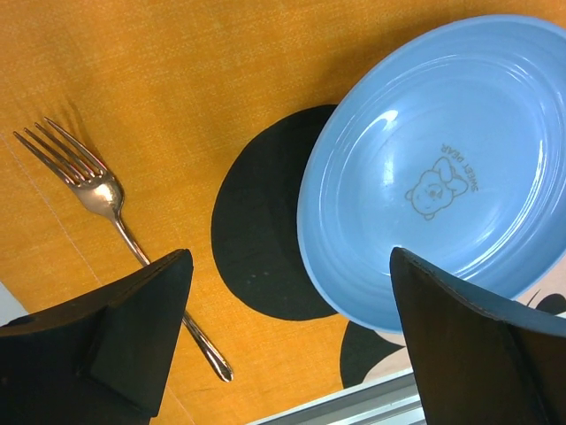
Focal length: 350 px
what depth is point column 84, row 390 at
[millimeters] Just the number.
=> 74
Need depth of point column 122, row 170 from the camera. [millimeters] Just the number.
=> 187
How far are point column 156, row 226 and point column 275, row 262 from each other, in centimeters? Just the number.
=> 7.7
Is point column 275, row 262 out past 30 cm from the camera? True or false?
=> false
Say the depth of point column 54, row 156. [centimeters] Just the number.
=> 17.7
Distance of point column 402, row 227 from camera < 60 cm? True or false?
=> true
